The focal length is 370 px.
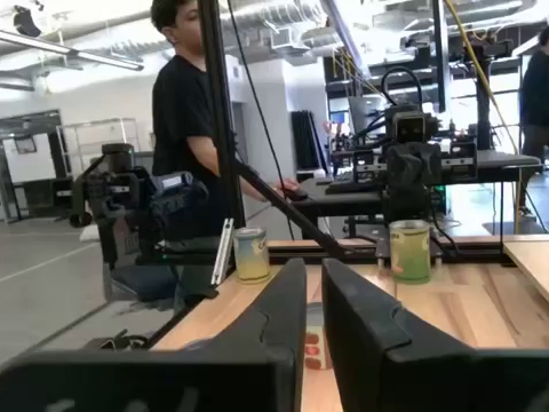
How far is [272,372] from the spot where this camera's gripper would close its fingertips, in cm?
7.1

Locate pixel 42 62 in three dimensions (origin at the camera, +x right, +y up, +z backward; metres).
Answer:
(-2.580, 1.600, -4.182)

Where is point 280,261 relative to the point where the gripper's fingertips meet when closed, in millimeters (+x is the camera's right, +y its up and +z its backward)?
(2, -102, -702)

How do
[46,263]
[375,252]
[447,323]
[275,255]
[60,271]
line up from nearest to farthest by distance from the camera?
[447,323] → [375,252] → [275,255] → [60,271] → [46,263]

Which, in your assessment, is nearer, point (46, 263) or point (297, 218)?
point (297, 218)

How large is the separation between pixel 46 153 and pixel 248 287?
4.68 m

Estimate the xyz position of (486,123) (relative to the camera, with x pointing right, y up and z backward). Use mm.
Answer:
(805, 314, -1393)

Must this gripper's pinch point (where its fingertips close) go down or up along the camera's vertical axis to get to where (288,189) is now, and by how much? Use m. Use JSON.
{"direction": "up", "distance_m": 0.073}

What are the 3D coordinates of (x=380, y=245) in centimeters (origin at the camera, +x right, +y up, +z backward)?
(21.5, -8.0, -75.1)

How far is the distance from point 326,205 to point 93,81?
12.823ft

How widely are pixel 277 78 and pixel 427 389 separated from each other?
4474 millimetres

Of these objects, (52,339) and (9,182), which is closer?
(52,339)

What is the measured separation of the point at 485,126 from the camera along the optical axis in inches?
54.90

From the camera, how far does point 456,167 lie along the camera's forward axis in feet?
1.87

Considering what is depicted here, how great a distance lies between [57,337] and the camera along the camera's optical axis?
91.46 inches

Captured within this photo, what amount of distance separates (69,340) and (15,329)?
53.6cm

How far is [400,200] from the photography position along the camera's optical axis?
70.3 centimetres

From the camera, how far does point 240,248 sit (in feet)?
2.35

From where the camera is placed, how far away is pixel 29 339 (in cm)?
233.4

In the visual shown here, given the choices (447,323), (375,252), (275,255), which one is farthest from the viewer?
(275,255)

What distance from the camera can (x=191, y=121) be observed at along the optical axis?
1004 mm

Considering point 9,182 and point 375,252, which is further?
point 9,182

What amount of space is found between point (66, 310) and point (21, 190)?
2829 mm

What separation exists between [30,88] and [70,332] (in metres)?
3.23

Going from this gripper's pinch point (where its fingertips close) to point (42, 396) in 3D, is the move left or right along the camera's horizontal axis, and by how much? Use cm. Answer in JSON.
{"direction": "left", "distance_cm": 3.5}

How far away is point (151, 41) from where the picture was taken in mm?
3886

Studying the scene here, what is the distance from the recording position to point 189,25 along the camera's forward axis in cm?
105.2
